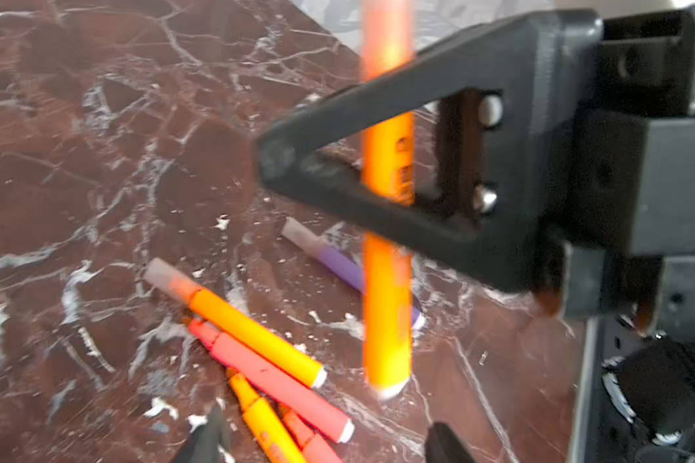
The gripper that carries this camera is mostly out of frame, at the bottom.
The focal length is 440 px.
**If I want the fingers aimed exactly at the held orange pen at (385, 308), how do I shift them without going forward?**
1.8 centimeters right, 0.7 centimeters up

**Along the approach axis only, how far from the fingertips to the purple pen at (339, 267)?**
around 23.5 centimeters

**Test item: indicate whether the purple pen at (339, 267) is located left or right of the gripper.**
right

**For this image, determine the depth of the held orange pen at (385, 308).**
around 12.2 centimeters

